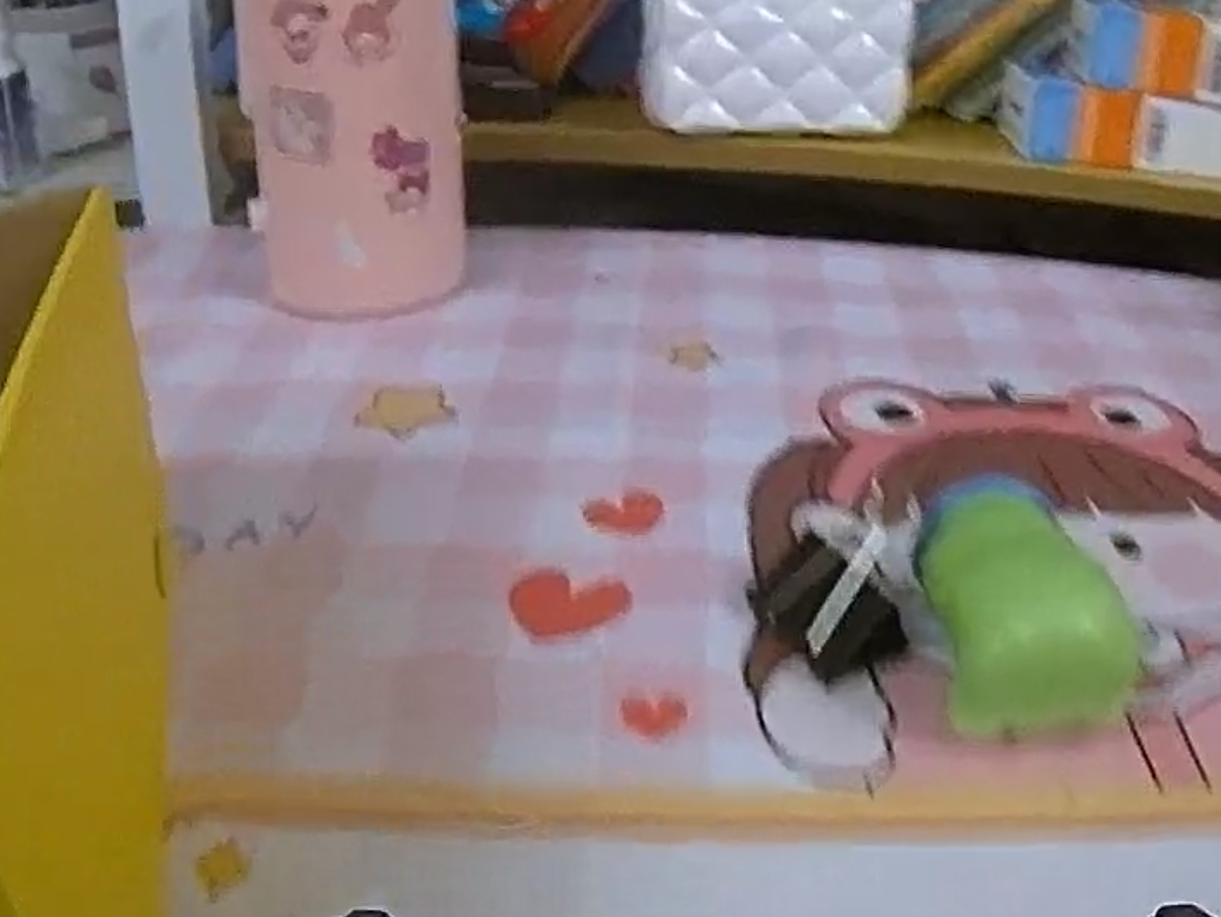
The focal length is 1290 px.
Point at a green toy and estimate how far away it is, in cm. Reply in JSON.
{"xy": [1025, 616], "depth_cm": 30.4}
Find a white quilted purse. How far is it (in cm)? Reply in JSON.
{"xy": [781, 28], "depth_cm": 54.6}
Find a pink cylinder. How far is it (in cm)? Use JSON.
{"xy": [349, 102], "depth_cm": 43.4}
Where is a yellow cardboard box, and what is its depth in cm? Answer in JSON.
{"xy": [54, 529], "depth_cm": 20.7}
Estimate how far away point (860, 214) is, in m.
0.613
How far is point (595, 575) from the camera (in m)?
0.364
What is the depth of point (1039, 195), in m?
0.613
